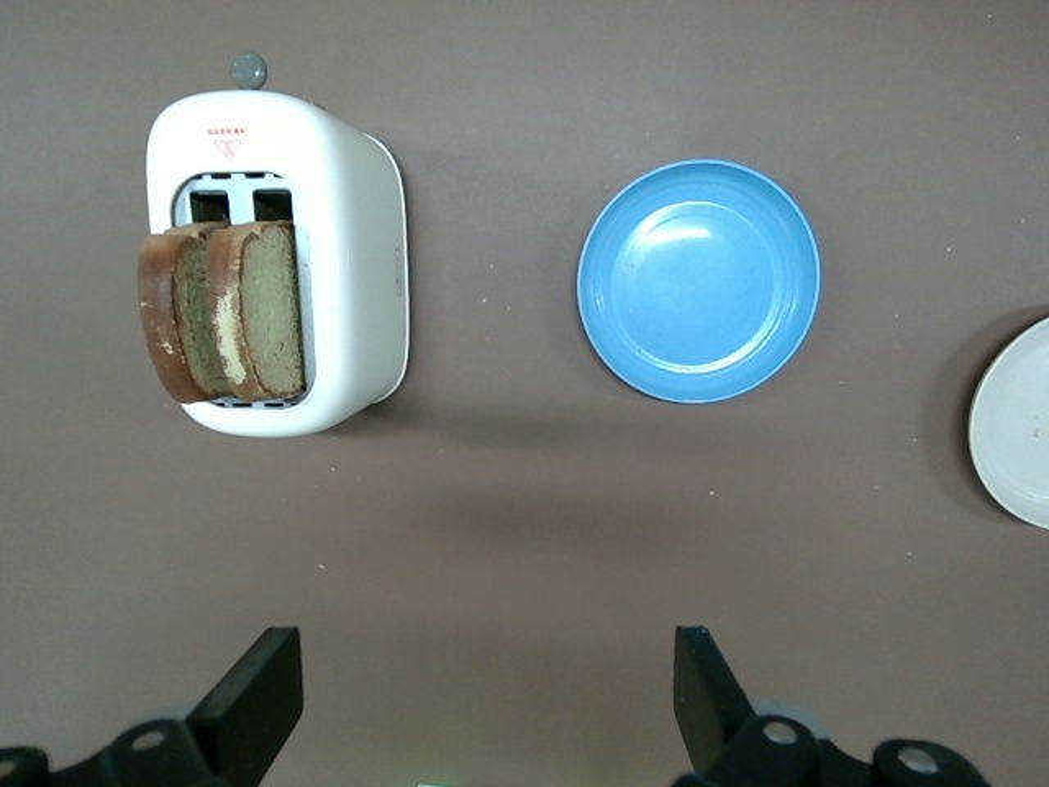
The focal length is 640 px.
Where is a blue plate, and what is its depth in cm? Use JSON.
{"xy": [697, 286], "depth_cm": 53.9}
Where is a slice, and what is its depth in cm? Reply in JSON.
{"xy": [253, 271], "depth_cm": 35.6}
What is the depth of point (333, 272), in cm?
40.5
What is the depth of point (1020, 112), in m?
0.506
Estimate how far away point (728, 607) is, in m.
0.604
